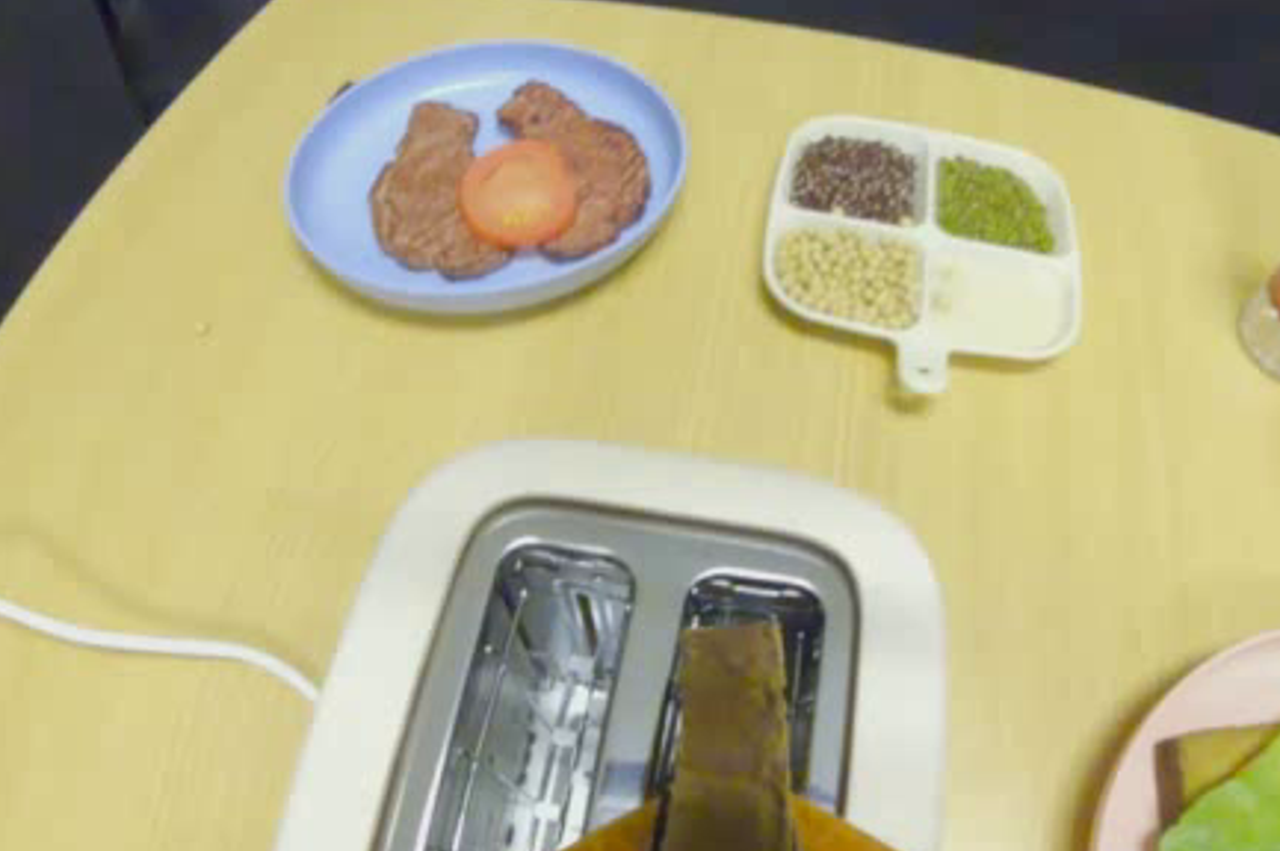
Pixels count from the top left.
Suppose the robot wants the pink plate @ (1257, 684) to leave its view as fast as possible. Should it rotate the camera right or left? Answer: left
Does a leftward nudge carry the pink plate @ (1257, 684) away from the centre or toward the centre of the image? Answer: toward the centre
